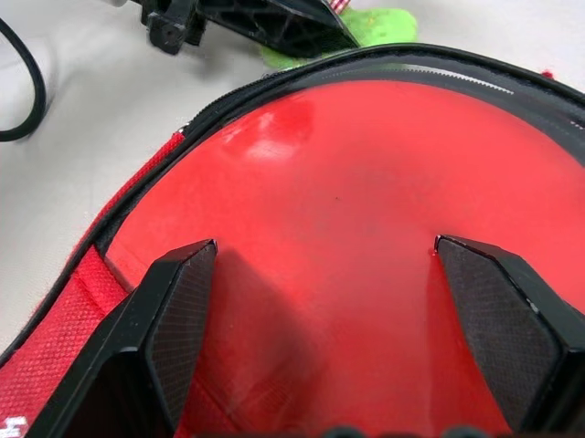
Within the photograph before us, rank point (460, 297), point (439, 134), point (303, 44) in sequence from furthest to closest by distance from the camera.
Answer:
point (303, 44) → point (439, 134) → point (460, 297)

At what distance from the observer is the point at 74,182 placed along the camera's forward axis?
0.161 meters

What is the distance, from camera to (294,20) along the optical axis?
0.156 m

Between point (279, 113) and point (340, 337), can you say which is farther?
point (279, 113)

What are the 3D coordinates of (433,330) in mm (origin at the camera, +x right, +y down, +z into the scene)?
(38, 29, 94)

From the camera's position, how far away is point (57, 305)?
3.99 inches

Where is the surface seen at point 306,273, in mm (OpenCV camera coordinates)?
(5, 16, 103)

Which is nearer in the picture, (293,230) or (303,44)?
(293,230)

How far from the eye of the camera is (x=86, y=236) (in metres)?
0.110

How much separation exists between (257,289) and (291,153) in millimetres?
48

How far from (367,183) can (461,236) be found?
32 millimetres

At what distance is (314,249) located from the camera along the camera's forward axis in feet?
0.348

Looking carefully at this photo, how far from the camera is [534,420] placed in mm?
63

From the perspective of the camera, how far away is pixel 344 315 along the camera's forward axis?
0.097m

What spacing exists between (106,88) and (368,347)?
0.181 metres

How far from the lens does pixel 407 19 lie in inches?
6.89

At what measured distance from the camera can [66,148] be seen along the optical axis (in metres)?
0.171

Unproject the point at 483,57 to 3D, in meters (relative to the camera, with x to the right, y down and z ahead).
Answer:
(0.076, -0.063, 0.140)

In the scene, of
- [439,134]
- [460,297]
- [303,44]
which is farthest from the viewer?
[303,44]

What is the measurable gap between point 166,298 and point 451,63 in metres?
0.139

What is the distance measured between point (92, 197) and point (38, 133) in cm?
5.5

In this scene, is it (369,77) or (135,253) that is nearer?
(135,253)

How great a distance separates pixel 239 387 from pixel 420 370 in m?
0.045
